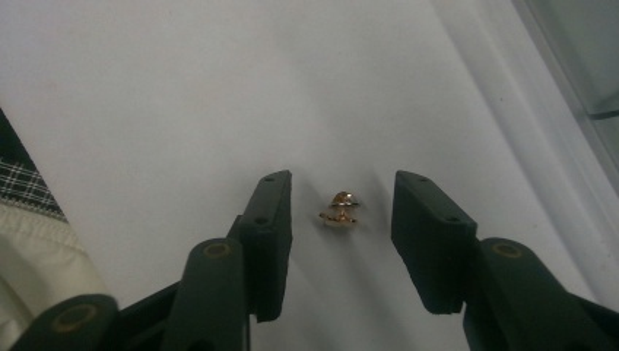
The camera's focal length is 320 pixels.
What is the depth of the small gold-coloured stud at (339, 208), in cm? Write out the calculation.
Actual size ~ 1.1 cm
Edges: (339, 193), (339, 225)
Size in the image = 225 - 193 = 32 px
Depth = focal length * actual size / size in the image = 320 * 1.1 / 32 = 11.0 cm
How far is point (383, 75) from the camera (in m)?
0.114
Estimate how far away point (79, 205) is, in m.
0.109
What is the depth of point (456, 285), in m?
0.070
